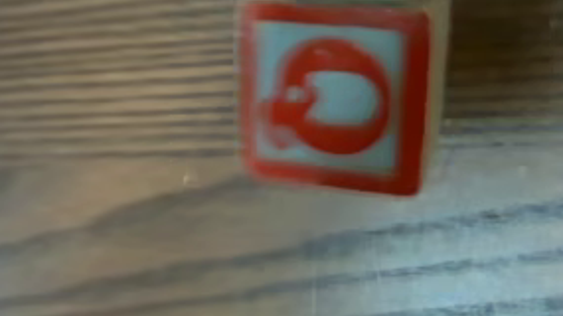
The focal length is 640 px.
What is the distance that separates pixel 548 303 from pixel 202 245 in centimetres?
7.7

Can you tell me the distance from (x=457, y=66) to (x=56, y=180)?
100mm

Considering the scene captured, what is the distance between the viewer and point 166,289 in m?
0.161

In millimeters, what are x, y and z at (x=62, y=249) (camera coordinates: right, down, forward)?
(-57, 24, 167)

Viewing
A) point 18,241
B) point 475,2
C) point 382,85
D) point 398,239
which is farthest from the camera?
point 18,241

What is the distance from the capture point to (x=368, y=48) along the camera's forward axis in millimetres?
94

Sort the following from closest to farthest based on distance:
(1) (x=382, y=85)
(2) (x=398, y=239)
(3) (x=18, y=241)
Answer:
1. (1) (x=382, y=85)
2. (2) (x=398, y=239)
3. (3) (x=18, y=241)

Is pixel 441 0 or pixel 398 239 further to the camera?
pixel 398 239

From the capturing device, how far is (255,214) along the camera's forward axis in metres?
0.145

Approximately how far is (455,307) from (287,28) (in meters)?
0.075

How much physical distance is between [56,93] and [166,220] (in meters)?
0.040

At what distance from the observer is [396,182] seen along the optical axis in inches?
3.93

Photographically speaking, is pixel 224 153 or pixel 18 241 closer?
pixel 224 153

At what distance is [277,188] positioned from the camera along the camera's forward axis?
141 millimetres

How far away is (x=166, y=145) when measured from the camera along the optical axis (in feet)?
0.480

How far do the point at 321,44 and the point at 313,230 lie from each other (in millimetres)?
57

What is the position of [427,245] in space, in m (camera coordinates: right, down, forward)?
(0.031, 0.018, 0.135)

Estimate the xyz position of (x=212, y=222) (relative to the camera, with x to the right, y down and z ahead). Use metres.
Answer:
(-0.016, 0.015, 0.150)

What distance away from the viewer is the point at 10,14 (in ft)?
0.484

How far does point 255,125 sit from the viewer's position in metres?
0.103

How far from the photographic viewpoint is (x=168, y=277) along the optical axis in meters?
0.160

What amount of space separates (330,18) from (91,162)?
3.29 inches

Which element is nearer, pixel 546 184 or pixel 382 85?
pixel 382 85
